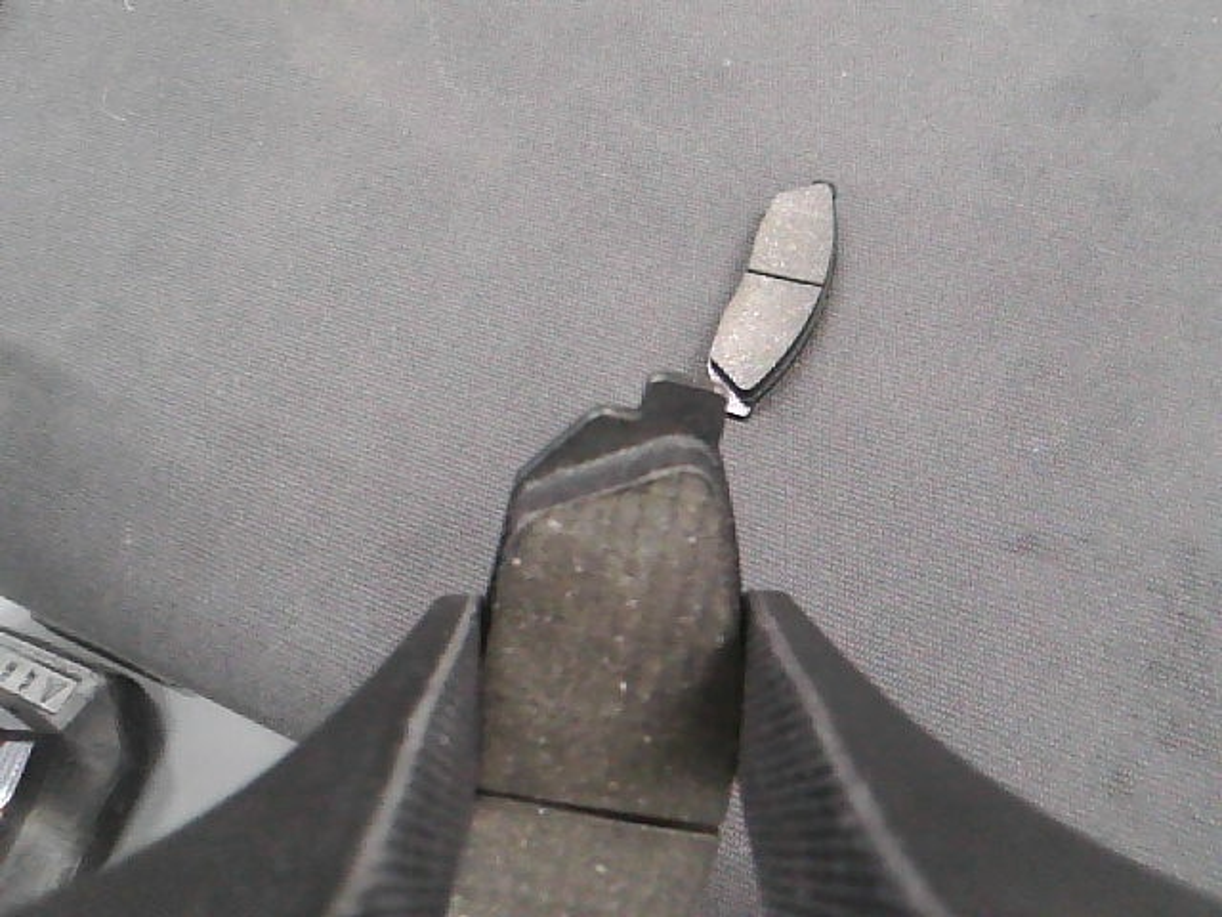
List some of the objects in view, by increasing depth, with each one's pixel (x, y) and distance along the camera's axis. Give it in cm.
metal car part: [611, 681]; 11.6 cm
metal car part: [778, 302]; 39.2 cm

